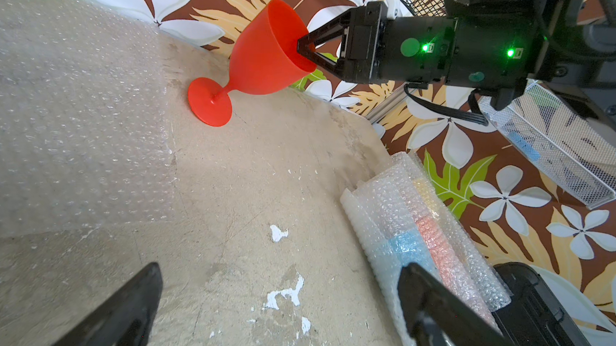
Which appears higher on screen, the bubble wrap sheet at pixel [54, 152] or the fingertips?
The bubble wrap sheet at pixel [54, 152]
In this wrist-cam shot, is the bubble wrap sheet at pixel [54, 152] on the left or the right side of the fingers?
Left
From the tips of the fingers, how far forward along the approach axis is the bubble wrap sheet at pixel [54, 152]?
12.3 centimetres
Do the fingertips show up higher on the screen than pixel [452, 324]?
Yes
